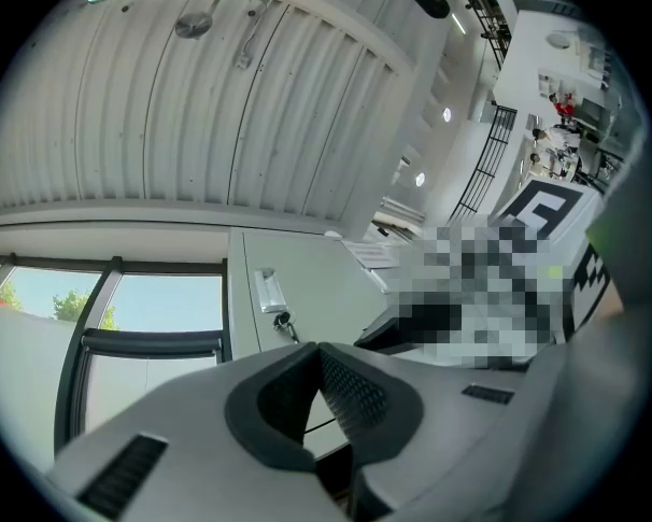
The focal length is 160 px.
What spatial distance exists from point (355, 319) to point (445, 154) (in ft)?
26.014

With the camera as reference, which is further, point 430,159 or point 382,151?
point 430,159

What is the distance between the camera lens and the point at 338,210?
5.829 ft

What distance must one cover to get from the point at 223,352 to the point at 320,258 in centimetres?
73.0

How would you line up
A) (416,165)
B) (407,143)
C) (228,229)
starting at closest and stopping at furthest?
1. (228,229)
2. (407,143)
3. (416,165)

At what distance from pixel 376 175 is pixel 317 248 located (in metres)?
1.347

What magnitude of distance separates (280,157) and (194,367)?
153.0 cm

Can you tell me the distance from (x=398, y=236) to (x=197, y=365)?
5.450 m

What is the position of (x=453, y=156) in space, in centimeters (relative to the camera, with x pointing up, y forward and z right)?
(394.6, 469.9, 491.8)

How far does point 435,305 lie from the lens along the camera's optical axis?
11.9 cm

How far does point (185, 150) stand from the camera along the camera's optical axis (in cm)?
79.2

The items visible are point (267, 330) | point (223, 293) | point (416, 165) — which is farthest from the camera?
point (416, 165)

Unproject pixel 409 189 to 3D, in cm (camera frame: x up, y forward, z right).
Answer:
(266.1, 550.8, 316.2)

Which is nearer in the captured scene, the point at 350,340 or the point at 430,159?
the point at 350,340

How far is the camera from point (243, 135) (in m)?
0.932

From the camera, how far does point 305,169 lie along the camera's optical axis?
1333 mm

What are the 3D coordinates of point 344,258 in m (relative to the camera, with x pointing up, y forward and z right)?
(0.006, 0.458, 0.053)

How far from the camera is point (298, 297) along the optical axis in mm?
280

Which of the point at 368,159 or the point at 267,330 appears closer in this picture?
the point at 267,330

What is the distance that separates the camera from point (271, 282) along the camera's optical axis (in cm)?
28.5

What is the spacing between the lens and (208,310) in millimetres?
866

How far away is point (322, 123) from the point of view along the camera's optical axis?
112.8 cm

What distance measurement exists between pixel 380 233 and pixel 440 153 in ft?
18.470
